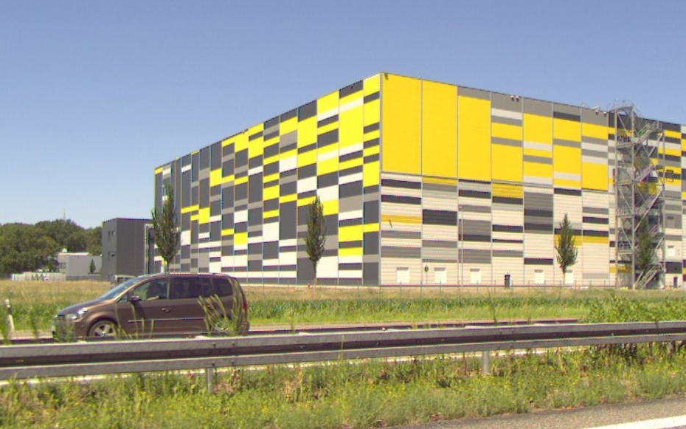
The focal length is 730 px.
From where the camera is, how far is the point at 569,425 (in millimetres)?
6721

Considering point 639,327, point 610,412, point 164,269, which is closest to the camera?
point 610,412

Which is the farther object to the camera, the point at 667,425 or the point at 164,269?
the point at 164,269

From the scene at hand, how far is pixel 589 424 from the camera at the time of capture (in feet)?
22.3

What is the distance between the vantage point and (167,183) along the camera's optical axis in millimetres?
63304

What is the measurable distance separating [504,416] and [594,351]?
448 cm

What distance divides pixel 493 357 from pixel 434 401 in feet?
11.1

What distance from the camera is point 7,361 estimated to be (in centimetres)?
650

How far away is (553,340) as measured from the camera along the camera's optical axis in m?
10.2

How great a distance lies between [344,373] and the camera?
28.5 feet

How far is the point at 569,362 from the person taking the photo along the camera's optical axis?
9.91m

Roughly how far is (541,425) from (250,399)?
266 cm

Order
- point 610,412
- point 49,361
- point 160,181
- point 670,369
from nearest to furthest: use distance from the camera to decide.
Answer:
point 49,361, point 610,412, point 670,369, point 160,181

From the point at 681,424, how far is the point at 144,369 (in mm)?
5456

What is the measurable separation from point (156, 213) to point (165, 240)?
7.99 feet

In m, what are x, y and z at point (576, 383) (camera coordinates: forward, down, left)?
(8.42, 1.88, -2.69)

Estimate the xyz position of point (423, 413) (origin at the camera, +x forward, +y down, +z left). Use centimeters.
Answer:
(713, 189, -79)

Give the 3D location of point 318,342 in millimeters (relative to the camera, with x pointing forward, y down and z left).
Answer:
(8241, 1412, 288)

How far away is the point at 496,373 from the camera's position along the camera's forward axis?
349 inches

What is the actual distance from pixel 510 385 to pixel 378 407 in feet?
7.93

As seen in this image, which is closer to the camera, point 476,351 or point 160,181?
point 476,351

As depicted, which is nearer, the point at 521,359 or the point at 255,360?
the point at 255,360

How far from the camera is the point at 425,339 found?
9.03 meters
